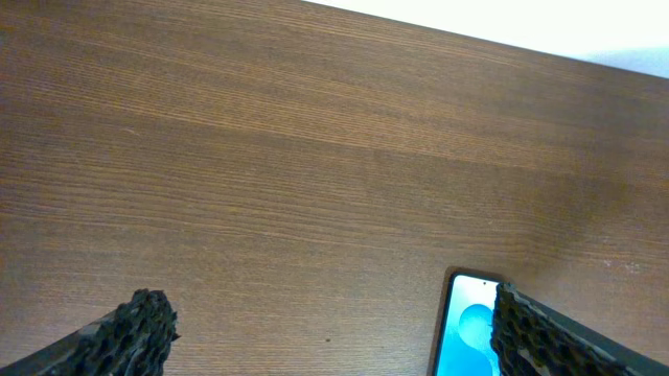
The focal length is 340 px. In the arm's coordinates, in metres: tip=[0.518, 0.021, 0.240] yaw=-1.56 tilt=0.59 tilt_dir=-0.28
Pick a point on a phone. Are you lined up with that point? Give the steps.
Phone: at (465, 356)
Going straight down, the gripper lands at: (286, 249)
Offset right in the picture ≈ 0.191 m
Offset up in the picture ≈ -0.112 m
Picture right, in the arm's axes = (cos(yaw), sin(yaw)) = (cos(-1.56), sin(-1.56)) = (0.011, -1.000)
Picture up, in the arm's axes = (-sin(yaw), cos(yaw)) = (1.000, 0.011)
Move = offset right * picture right + offset up * picture up = 0.191 * (0.011, -1.000) + (-0.112) * (1.000, 0.011) = (-0.110, -0.192) m
New position = tip + move = (0.518, 0.021) + (-0.110, -0.192) = (0.408, -0.171) m
Length of the move = sqrt((-0.110)^2 + (-0.192)^2) = 0.221 m
Lined up (within 0.02 m)? 0.221 >= 0.02, so no
